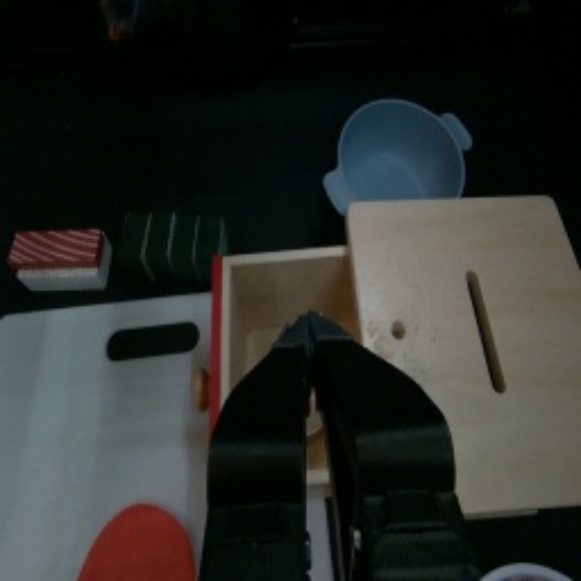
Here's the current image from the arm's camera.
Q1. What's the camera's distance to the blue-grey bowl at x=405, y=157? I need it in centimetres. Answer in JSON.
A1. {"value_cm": 42.1}

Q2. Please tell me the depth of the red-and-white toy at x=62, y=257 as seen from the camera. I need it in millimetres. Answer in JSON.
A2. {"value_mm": 323}

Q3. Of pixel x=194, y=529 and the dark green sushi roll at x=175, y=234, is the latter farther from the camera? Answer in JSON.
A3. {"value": true}

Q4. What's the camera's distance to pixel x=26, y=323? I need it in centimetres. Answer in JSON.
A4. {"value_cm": 32.1}

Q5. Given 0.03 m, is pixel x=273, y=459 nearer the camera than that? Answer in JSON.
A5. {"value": false}

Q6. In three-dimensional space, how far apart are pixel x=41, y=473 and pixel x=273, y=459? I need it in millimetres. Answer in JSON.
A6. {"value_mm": 287}

